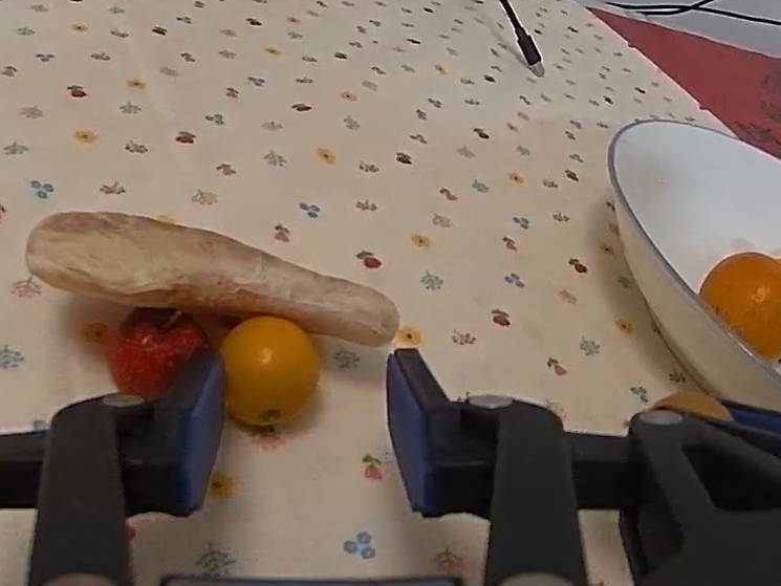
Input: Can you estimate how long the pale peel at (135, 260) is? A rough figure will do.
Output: About 9 centimeters
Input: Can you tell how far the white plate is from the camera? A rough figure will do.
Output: About 33 centimeters
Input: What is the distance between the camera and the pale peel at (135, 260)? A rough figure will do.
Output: About 17 centimeters
